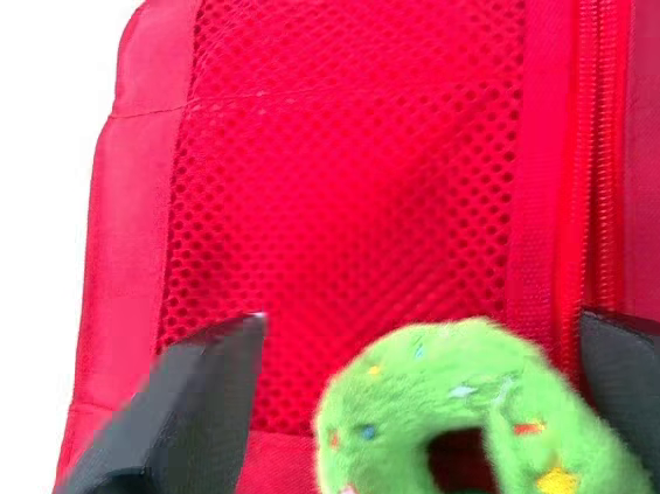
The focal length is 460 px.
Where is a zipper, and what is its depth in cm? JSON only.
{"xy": [588, 279], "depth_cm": 9.9}
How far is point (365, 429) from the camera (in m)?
0.084
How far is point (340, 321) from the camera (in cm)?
11.3
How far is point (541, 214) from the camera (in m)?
0.102
